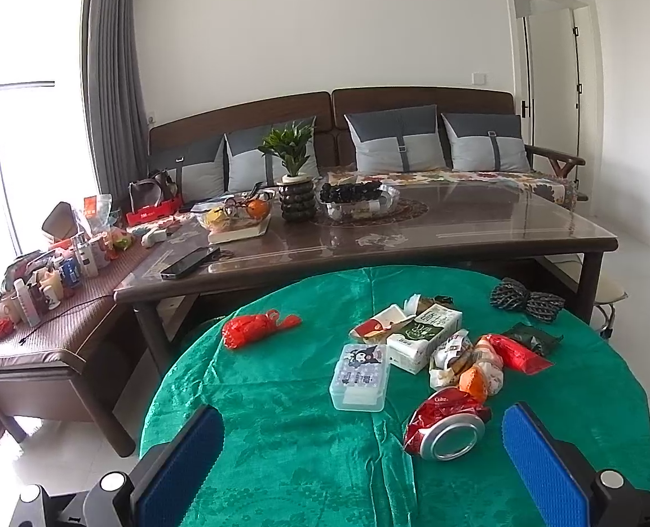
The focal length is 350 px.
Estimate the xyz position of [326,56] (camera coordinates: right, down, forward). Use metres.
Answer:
(-0.029, -1.438, 2.073)

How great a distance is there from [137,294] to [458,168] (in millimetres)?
1970

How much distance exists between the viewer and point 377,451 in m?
0.31

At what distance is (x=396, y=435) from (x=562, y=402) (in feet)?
0.70

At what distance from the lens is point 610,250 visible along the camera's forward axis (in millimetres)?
709

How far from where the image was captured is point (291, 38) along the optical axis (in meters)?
2.02

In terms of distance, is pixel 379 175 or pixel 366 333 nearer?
pixel 366 333

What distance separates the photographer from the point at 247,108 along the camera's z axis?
2157 mm

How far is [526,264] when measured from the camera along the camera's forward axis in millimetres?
1090

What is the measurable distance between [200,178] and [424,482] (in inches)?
84.75

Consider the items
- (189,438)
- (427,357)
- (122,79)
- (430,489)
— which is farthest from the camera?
(122,79)

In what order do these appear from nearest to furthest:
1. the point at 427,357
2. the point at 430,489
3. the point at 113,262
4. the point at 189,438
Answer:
the point at 189,438 → the point at 430,489 → the point at 427,357 → the point at 113,262

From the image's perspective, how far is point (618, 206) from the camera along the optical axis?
6.994ft

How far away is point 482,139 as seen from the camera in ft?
6.53

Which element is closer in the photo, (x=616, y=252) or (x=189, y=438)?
(x=189, y=438)

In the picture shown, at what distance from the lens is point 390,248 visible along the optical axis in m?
0.75

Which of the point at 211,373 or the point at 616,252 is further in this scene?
the point at 616,252

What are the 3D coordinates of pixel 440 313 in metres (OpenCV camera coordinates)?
(0.165, 0.070, 0.473)

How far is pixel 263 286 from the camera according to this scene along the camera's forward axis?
2.446 ft

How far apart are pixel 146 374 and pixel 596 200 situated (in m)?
3.51

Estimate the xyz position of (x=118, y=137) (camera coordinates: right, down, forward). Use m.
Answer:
(-1.445, -0.923, 1.992)

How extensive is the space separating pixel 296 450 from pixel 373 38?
2.47 m

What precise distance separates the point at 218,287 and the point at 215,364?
28.5 cm
